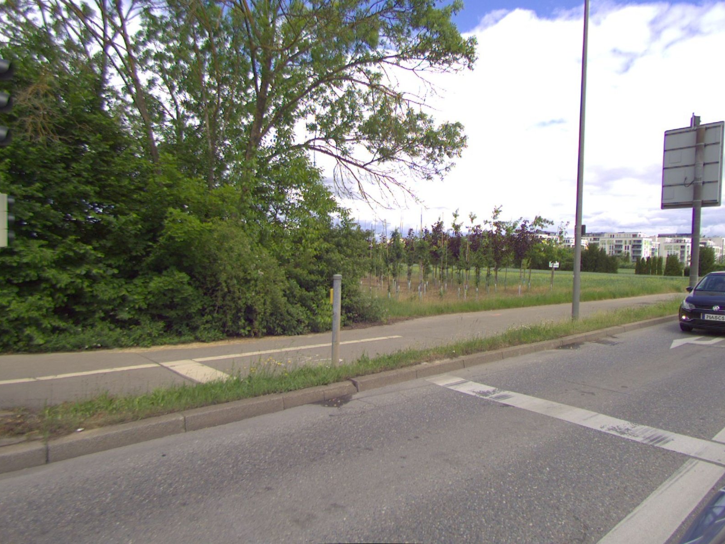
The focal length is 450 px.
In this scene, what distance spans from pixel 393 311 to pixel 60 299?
391 inches

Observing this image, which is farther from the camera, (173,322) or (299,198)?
(299,198)

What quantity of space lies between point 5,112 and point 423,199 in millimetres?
11787

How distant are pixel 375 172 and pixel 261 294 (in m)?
6.81

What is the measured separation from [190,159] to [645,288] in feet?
108

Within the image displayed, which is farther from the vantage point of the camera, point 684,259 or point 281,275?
point 684,259

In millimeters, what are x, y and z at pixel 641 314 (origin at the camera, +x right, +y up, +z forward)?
(7495, -1105, 11910)

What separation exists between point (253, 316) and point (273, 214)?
3874 mm

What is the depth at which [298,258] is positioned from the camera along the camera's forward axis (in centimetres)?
1122

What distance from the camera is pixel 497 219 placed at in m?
31.5

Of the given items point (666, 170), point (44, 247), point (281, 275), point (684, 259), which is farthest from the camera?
point (684, 259)

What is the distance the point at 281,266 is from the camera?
448 inches

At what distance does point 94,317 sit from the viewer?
8667 mm

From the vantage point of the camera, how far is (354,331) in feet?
37.9

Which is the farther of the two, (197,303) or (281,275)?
(281,275)

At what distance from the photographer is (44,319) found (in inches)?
314

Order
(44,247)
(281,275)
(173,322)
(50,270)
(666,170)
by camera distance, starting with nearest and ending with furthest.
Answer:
(50,270)
(44,247)
(173,322)
(281,275)
(666,170)

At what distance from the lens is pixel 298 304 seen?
11158 millimetres

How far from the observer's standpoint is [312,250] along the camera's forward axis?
11226 millimetres

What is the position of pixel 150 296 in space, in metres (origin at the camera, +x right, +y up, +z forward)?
(-4.45, -0.49, 9.57)

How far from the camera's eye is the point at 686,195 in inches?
773

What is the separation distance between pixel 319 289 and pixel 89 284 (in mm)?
4969

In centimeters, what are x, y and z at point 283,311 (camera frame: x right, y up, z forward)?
(-186, -90, 1067)
